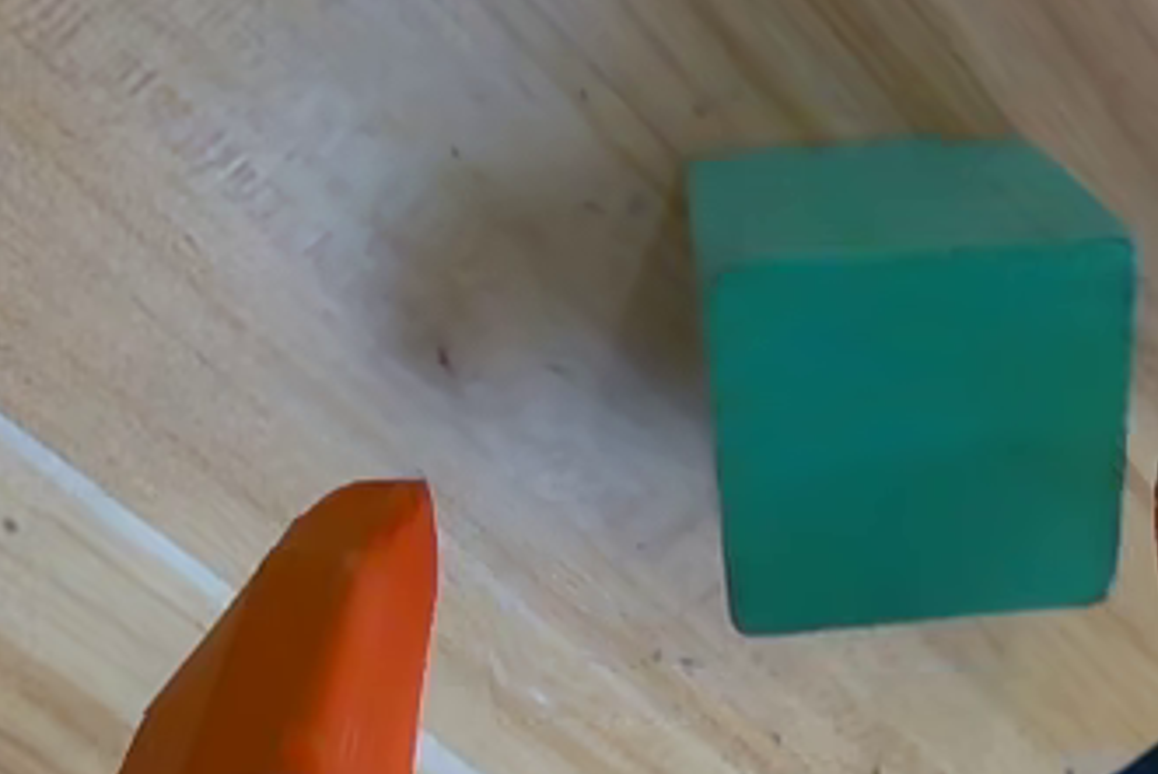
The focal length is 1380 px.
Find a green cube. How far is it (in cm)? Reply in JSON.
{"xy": [914, 302], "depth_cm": 12.8}
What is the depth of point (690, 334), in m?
0.171
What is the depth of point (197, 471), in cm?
17.5
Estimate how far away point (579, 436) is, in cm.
17.6
